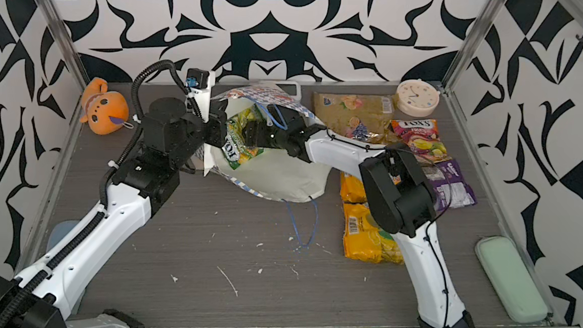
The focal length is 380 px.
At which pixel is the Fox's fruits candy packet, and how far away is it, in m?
(421, 135), 1.071 m
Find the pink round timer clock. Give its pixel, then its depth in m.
(419, 98), 1.169 m
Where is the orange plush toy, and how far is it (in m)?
(106, 107), 1.058 m
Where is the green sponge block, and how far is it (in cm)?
(520, 295), 79.3 cm
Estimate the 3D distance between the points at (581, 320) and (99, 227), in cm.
95.0
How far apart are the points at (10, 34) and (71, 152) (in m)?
0.36
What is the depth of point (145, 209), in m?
0.55
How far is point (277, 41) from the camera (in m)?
1.16
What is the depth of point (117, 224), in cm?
51.1
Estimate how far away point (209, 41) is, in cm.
115.3
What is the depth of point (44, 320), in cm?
39.6
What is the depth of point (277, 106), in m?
0.78
